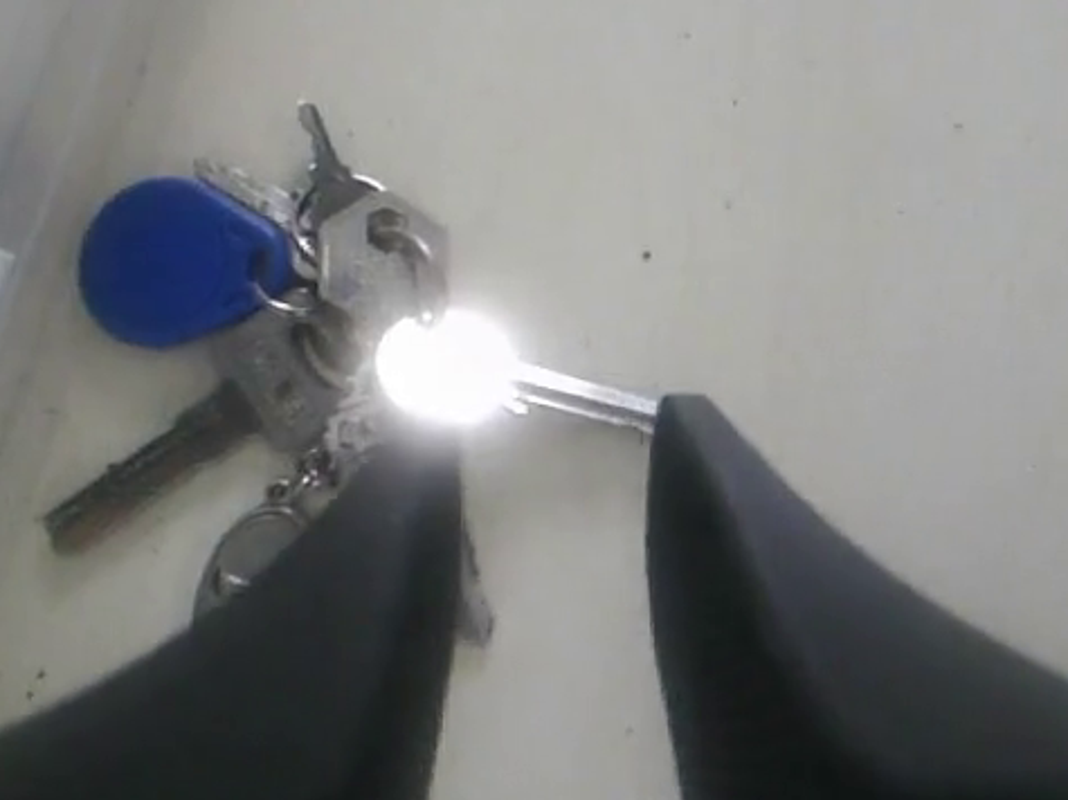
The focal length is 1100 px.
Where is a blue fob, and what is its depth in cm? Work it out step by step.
Position in the image: (172, 261)
Edge pixels: (84, 296), (266, 219)
Size in pixels = √((266 − 84)² + (296 − 219)²) = 198 px
Physical size ≈ 3.5 cm
Depth = focal length × physical size / size in pixels = 1100 × 3.5 / 198 = 19.4 cm
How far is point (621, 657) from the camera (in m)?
0.18
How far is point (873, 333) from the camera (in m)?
0.19
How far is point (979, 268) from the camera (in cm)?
19.2
